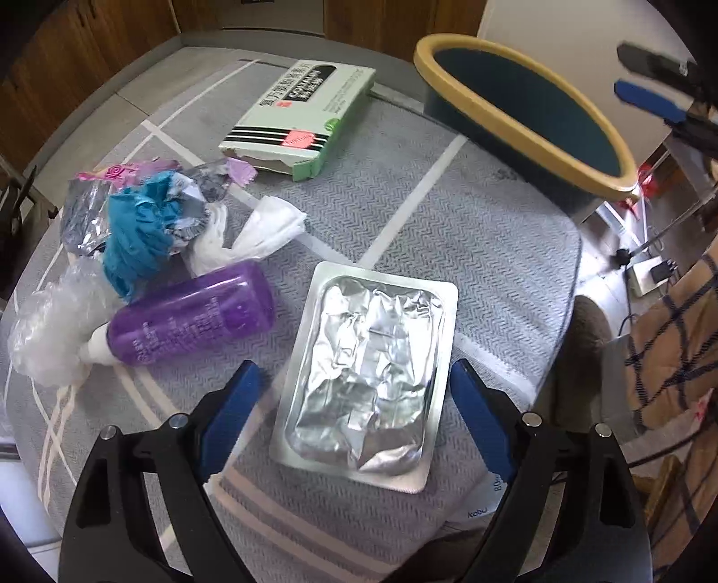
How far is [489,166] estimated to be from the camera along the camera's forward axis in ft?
0.52

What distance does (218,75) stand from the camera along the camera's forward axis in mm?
206

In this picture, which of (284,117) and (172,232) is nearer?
(172,232)

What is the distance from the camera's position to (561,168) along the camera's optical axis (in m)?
0.13

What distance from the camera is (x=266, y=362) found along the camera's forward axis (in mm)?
119

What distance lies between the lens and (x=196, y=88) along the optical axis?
19.9cm

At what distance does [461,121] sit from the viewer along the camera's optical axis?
0.17m

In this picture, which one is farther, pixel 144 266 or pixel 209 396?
pixel 144 266

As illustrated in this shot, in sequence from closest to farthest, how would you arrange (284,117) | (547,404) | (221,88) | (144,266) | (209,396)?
1. (209,396)
2. (144,266)
3. (284,117)
4. (221,88)
5. (547,404)

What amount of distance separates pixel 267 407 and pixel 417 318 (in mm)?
80

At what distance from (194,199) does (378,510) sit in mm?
172

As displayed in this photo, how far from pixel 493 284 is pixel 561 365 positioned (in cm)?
30.4

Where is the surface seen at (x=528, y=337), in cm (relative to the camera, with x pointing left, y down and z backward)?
(-9.0, 2.2, -12.3)

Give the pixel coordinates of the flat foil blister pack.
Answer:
(365, 374)

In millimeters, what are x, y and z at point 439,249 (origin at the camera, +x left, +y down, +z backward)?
(-43, -23, -138)

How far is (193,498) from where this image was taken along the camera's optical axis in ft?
0.14

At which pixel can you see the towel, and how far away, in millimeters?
[471,232], 142 millimeters

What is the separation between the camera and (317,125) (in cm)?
14.4

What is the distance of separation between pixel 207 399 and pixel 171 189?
0.294 ft
